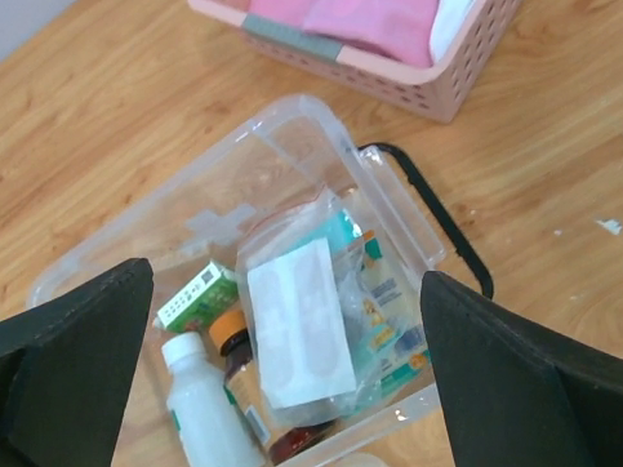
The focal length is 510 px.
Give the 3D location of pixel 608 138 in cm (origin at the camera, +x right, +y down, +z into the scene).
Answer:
(18.4, -5.9, 31.7)

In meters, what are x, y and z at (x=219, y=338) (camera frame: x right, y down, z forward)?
(-0.062, 0.071, 0.339)

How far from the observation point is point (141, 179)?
0.445 metres

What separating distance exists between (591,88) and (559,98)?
0.019 metres

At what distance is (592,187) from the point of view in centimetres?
31.4

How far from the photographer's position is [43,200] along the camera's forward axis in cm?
48.2

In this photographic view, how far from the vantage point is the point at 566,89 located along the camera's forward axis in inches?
13.07

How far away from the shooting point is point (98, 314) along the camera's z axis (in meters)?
0.108

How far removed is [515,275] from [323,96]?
194 mm

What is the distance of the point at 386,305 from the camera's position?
299 mm

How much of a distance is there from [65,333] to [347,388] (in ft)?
0.655

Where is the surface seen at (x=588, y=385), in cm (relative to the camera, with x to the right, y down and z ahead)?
(3.7, 2.0, 6.9)

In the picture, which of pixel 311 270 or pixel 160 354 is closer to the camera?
pixel 311 270

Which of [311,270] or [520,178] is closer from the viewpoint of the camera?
[311,270]

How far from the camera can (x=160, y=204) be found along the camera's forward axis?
0.280m

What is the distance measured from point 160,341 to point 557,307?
0.282 meters

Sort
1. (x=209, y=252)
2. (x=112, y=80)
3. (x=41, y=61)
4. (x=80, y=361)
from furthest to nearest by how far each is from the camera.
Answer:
(x=41, y=61) → (x=112, y=80) → (x=209, y=252) → (x=80, y=361)

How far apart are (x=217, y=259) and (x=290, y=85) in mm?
157

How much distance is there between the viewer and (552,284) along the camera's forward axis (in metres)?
0.310

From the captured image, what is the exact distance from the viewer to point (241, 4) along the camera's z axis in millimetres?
402

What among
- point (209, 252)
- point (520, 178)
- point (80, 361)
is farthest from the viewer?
point (209, 252)

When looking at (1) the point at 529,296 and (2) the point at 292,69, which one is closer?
(1) the point at 529,296

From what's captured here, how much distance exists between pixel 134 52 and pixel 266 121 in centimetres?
29.6
